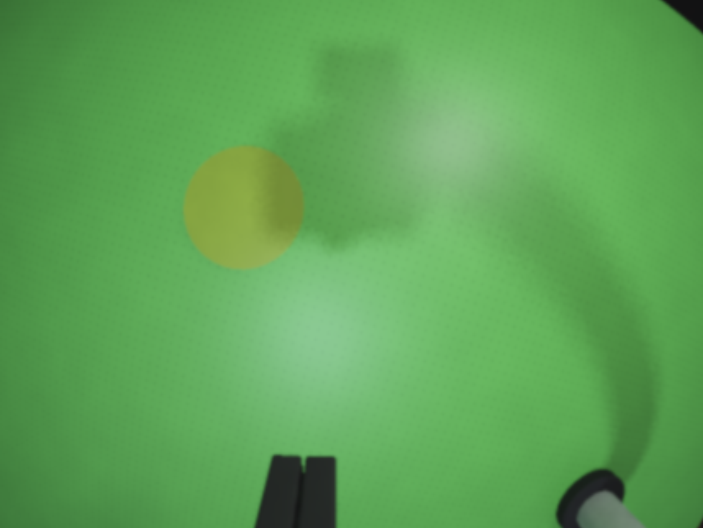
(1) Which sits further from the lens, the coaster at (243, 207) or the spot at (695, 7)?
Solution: the spot at (695, 7)
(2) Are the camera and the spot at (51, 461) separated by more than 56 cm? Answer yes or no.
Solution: no
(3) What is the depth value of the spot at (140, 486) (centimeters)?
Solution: 34.7 cm
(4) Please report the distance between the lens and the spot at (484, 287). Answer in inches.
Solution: 13.6 in
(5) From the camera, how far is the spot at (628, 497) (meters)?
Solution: 0.375 m
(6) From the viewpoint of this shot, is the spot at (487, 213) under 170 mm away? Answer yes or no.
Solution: no
